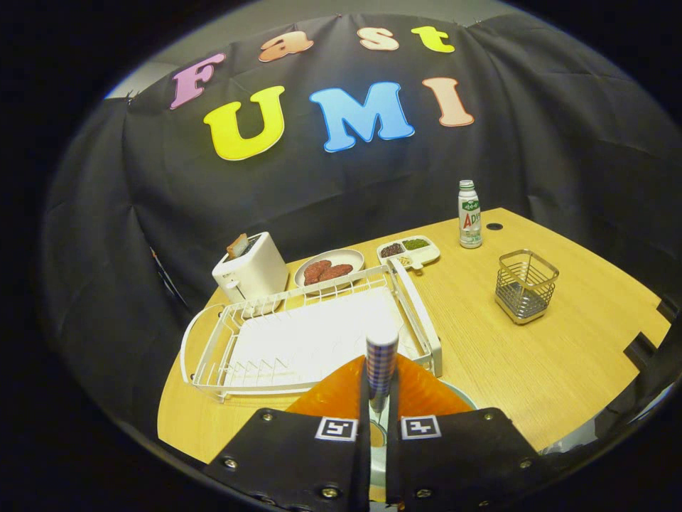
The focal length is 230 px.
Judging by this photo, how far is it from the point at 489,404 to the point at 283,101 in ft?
3.398

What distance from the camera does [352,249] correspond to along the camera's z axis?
69.7 centimetres

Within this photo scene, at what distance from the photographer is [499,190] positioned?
81.4cm

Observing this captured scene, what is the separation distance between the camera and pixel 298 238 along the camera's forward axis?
2.744 feet

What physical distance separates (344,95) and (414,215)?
23.58 inches

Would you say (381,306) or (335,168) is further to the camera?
(335,168)

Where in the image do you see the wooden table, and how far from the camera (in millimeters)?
[561, 355], 179 millimeters

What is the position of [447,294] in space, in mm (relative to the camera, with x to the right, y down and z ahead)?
(206, 87, 415)

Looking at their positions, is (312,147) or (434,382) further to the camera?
(312,147)

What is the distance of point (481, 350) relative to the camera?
0.268 meters

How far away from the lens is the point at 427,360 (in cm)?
22.7

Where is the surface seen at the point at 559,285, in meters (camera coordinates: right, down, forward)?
(0.417, 0.062, 0.298)

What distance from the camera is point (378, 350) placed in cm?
8.8

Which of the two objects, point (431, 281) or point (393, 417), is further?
point (431, 281)

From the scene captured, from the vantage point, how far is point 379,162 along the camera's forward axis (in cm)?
76.0

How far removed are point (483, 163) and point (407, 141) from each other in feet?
1.155

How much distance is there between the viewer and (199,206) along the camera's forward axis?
29.85 inches

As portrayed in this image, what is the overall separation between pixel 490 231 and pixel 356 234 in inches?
18.24
